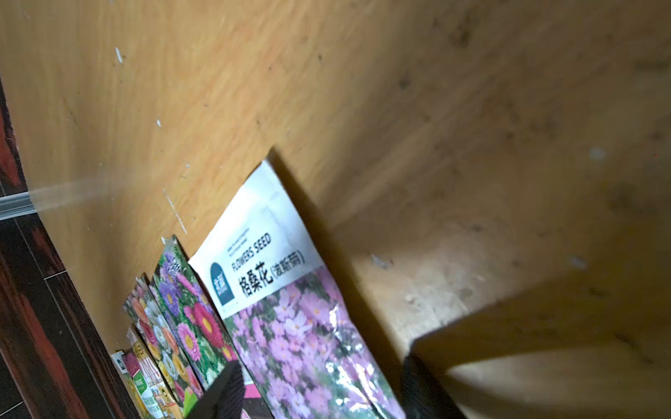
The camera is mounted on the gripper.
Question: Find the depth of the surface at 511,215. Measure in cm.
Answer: ~6.5 cm

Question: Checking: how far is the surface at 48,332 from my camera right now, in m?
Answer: ~0.619 m

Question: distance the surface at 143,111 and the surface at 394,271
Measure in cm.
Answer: ~16.1 cm

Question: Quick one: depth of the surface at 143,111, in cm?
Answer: ~15.3 cm

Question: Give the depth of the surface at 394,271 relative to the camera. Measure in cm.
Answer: ~8.6 cm

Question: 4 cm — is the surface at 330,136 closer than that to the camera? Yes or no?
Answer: No

